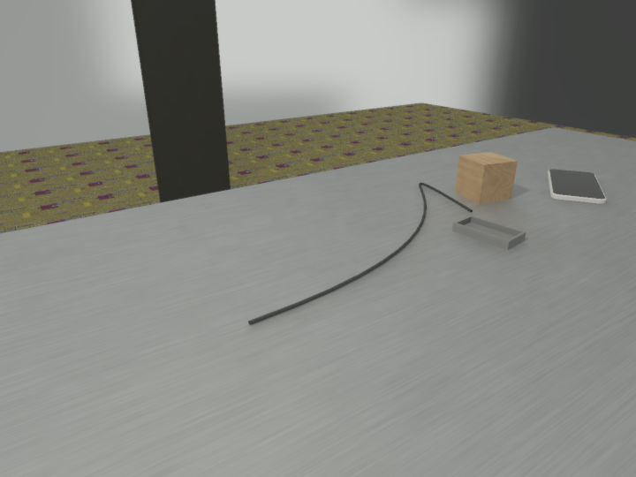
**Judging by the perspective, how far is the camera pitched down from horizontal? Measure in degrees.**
24°.

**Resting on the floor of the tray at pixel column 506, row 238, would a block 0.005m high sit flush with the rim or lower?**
Yes.

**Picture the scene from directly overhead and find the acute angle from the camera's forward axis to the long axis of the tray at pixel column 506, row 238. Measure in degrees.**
41°.

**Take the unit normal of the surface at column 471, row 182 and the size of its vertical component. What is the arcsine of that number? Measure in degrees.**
0°.

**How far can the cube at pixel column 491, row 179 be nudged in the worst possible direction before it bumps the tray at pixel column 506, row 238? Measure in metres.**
0.081m.

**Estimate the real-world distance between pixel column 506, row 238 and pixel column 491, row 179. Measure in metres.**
0.140m.

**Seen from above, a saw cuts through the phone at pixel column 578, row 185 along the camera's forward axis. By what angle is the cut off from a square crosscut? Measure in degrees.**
68°.

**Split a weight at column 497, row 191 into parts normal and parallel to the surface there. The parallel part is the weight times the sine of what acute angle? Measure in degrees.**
90°.

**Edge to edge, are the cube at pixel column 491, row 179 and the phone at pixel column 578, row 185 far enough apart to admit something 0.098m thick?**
No.

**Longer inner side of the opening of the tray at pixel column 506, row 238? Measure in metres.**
0.069m.

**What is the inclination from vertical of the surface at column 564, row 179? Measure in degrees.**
90°.

